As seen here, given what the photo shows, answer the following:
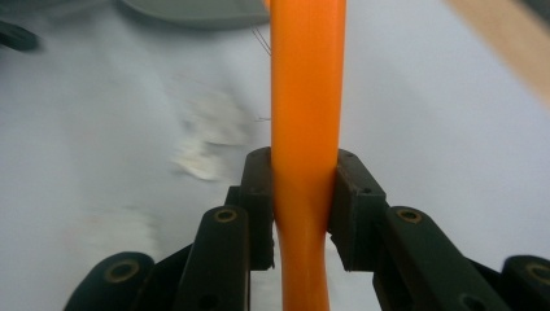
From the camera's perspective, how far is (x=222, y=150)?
0.783 ft

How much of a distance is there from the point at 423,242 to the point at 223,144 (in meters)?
0.197

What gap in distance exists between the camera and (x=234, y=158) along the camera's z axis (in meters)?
0.236

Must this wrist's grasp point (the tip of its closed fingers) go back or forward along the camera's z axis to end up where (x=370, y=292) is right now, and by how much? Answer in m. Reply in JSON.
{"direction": "forward", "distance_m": 0.090}

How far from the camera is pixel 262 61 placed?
0.270 meters

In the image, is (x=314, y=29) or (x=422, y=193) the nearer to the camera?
(x=314, y=29)

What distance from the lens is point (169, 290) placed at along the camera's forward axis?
6.3 centimetres

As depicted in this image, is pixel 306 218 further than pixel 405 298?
Yes

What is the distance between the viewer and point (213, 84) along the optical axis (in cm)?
26.1

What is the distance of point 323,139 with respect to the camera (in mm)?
86

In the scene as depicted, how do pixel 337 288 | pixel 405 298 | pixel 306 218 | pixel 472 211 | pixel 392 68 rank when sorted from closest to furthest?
pixel 405 298, pixel 306 218, pixel 337 288, pixel 472 211, pixel 392 68

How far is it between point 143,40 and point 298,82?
0.836 ft

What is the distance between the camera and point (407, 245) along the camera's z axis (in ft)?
0.197

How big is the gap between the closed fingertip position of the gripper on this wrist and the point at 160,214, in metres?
0.151

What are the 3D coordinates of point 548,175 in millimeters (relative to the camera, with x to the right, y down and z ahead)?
(229, 17, 235)

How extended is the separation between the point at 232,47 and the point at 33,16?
20.4 centimetres

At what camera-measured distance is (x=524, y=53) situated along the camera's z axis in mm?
302

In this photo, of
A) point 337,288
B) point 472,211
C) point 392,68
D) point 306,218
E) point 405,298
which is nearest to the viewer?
point 405,298

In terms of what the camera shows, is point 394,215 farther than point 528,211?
No

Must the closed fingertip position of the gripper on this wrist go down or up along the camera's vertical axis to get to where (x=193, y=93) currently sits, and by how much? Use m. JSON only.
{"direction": "up", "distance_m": 0.062}

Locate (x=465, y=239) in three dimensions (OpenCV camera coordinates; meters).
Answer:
(0.147, 0.065, 0.216)

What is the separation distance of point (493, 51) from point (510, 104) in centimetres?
6.0

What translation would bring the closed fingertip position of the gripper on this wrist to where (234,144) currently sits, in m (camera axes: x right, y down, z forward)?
(-0.043, -0.016, 0.128)

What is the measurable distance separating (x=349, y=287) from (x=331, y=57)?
17.8 centimetres

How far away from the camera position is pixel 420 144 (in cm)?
24.2

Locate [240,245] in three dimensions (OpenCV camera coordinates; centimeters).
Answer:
(-0.7, 2.0, 6.1)

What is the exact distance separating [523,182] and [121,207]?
0.328 metres
